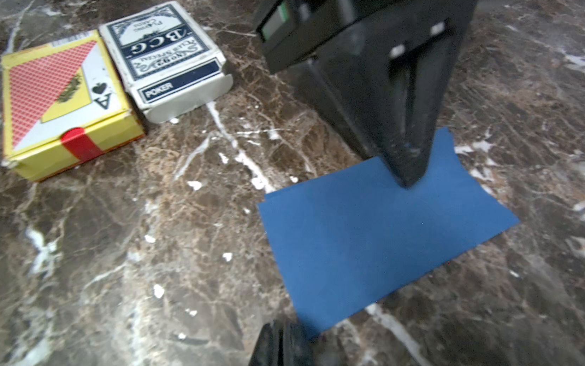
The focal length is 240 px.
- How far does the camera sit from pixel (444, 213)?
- roughly 12.9 centimetres
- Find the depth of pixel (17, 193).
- roughly 12.7 centimetres
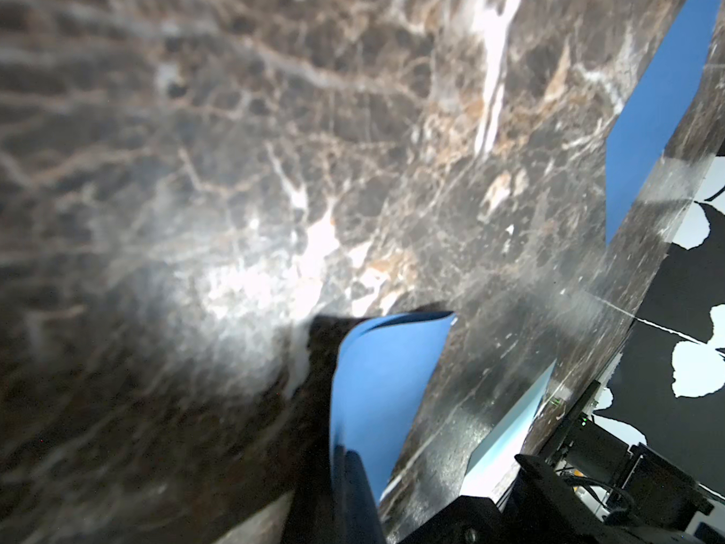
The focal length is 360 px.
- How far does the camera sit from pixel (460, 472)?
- roughly 22.1 centimetres
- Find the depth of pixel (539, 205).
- roughly 13.8 centimetres
